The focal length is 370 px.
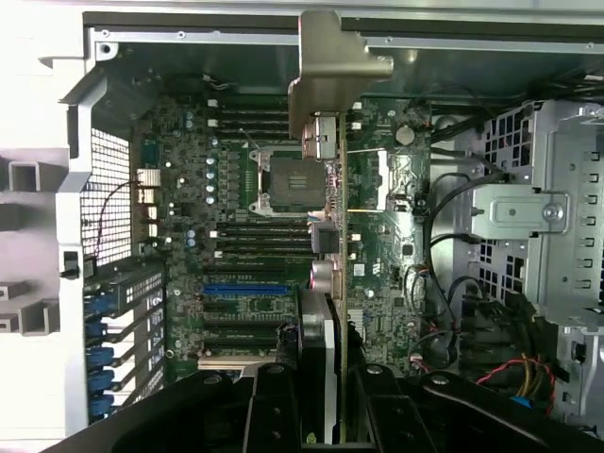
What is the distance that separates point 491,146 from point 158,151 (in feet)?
1.161

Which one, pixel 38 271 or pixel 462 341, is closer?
pixel 462 341

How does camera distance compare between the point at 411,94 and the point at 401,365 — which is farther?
the point at 401,365

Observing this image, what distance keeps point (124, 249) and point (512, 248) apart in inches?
14.52

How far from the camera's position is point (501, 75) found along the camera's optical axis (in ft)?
1.012

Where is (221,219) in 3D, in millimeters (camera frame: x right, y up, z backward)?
(-86, 12, -400)

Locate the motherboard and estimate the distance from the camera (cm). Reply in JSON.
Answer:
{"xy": [237, 189], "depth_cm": 39.6}

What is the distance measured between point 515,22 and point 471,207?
0.471 ft

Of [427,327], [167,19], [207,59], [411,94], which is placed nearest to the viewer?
[167,19]

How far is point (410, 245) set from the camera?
403 millimetres

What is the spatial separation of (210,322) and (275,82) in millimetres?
259

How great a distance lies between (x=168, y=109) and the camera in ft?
1.282

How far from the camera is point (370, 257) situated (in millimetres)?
405

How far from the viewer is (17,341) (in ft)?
1.401

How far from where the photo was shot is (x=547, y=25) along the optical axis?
247mm

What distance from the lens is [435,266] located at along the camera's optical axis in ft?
1.362

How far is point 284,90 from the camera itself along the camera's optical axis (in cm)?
37.9

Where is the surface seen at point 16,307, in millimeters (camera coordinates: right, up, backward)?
(-320, -86, -412)

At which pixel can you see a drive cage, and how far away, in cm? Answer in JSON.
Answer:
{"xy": [547, 209], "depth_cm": 32.3}

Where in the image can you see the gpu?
(332, 180)
